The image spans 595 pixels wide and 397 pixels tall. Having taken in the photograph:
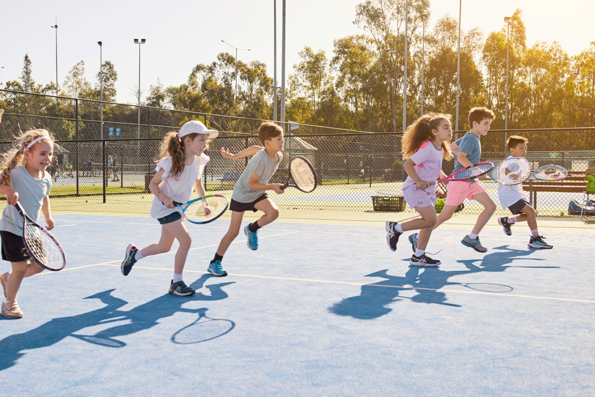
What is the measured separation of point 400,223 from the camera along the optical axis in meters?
7.03

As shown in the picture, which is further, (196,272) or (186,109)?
(186,109)

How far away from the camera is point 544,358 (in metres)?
3.43

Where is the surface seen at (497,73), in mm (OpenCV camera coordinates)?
(19192, -12059, 60614)

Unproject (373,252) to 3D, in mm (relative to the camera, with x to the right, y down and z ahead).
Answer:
(973, 703, 7915)

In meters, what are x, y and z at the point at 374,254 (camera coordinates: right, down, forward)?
(0.97, 0.71, 7.77)

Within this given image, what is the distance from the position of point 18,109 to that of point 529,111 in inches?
1808

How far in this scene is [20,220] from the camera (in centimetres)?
410

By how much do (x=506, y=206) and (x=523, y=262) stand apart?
1217 mm

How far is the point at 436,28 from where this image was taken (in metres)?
56.3

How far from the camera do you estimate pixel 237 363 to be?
326 centimetres

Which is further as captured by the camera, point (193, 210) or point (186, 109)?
point (186, 109)

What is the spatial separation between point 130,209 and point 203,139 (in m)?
10.5

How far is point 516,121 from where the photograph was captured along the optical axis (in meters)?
60.1

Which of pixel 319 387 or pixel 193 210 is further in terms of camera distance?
pixel 193 210

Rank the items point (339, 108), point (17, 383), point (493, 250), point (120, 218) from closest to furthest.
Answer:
point (17, 383), point (493, 250), point (120, 218), point (339, 108)

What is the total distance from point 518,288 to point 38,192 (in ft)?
13.5

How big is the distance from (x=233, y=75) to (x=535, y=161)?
43778 mm

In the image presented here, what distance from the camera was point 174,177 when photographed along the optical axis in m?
5.07

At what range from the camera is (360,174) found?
34.0m

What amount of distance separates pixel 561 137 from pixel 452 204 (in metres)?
45.8

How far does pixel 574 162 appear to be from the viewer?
2472 centimetres

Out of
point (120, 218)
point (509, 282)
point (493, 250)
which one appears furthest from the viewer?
point (120, 218)
